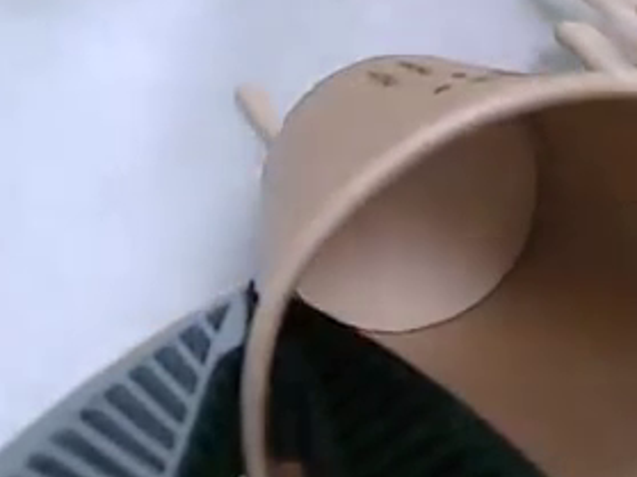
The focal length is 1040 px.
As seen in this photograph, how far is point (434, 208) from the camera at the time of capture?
8.71 inches

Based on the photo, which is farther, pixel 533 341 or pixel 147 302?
pixel 147 302

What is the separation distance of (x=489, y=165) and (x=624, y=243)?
0.042 m

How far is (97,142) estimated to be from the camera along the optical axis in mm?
279

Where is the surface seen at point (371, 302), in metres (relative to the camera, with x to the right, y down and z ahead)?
(0.011, 0.014, 0.226)

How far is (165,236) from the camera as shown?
0.268 meters

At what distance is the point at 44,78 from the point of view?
0.288 meters

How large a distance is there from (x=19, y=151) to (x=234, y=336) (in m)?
0.186

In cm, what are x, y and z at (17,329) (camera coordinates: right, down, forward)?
(-8.2, 2.5, 28.8)

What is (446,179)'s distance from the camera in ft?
0.723

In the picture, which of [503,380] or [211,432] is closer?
[211,432]

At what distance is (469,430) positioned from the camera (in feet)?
0.364

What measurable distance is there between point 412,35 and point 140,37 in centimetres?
8.0

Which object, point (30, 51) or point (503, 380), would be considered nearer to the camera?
point (503, 380)

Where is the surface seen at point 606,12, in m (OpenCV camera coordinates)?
(0.060, -0.047, 0.215)

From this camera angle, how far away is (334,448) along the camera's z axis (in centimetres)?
11.2

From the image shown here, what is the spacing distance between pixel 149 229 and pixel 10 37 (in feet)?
0.250

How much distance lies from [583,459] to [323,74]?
0.381 ft

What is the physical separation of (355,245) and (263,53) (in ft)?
0.198

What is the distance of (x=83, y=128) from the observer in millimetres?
281

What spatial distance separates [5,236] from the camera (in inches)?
11.46

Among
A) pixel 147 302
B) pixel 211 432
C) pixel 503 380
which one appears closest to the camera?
pixel 211 432

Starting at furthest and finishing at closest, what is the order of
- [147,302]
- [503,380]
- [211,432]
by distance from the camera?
[147,302] → [503,380] → [211,432]
